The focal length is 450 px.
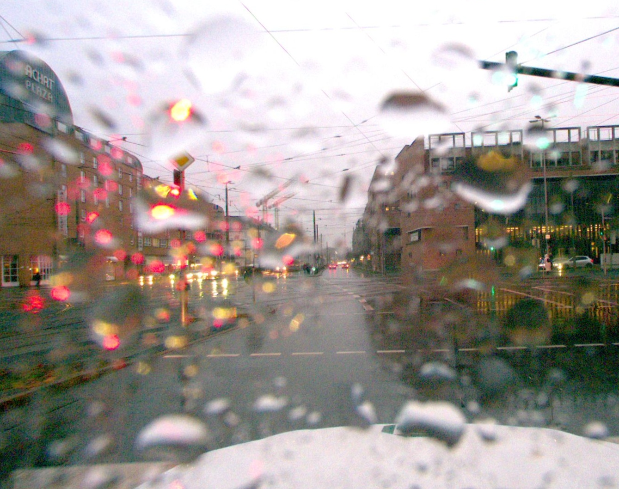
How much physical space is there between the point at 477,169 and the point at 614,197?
2447 centimetres

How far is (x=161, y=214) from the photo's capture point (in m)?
11.2

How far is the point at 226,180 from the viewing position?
1129 centimetres

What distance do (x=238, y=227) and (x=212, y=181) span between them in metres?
1.19

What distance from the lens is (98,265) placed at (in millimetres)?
78021

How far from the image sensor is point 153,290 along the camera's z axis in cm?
1102

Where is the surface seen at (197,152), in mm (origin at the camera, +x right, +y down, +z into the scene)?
(-2434, -2067, 11131)

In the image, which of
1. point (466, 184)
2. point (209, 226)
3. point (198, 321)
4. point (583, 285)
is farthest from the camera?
point (466, 184)

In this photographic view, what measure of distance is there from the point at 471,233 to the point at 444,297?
10.2m

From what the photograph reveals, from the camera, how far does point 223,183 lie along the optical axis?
11.3 m

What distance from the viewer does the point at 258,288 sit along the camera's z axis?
15.6 meters

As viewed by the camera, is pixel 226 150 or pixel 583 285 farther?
pixel 583 285

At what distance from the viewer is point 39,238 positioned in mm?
64352

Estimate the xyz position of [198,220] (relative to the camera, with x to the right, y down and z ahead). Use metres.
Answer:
(-2.43, -0.55, 11.22)

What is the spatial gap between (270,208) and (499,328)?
6.10 meters

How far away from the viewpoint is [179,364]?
299 inches

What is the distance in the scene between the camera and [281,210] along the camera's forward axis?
11623 millimetres

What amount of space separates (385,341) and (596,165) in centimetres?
6513

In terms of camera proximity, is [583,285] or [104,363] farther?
[583,285]

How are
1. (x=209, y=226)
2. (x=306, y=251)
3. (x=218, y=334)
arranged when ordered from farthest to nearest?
(x=306, y=251) → (x=209, y=226) → (x=218, y=334)

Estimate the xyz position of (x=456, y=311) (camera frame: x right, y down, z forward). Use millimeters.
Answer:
(4349, 1968, 12720)

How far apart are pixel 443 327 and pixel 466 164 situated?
5861cm

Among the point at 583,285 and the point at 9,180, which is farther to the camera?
the point at 9,180
